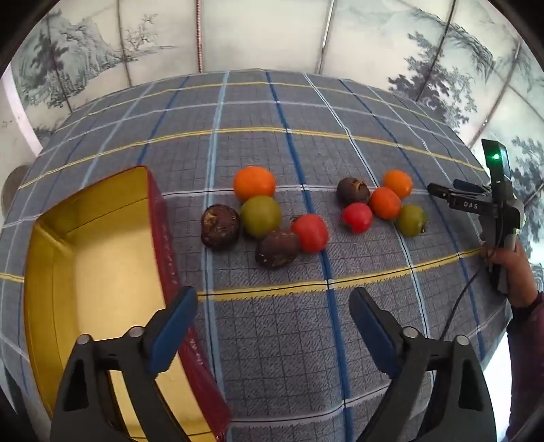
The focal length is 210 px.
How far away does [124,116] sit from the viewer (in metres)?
0.298

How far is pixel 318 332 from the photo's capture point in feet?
0.496

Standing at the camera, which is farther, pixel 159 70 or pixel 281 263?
pixel 159 70

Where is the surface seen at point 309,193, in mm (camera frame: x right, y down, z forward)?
(41, -39, 224)

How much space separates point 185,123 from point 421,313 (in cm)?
40.5

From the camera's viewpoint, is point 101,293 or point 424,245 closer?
point 101,293

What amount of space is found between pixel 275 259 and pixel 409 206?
162 mm

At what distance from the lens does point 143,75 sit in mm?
658

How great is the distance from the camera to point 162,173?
22.1 centimetres

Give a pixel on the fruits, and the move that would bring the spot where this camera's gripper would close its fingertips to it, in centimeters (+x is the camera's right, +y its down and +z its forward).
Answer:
[260,211], offset (-1.0, -5.0, 4.3)

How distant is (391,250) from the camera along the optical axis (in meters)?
0.197

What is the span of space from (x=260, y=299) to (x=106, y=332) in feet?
0.483

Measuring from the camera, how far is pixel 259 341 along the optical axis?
5.66 inches

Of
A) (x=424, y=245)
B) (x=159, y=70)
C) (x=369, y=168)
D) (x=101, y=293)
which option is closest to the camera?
(x=101, y=293)

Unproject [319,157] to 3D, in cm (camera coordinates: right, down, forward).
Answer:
(6.2, -9.7, 26.1)

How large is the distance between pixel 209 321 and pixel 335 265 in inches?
4.70

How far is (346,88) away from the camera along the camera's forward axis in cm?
44.5

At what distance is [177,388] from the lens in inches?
4.52
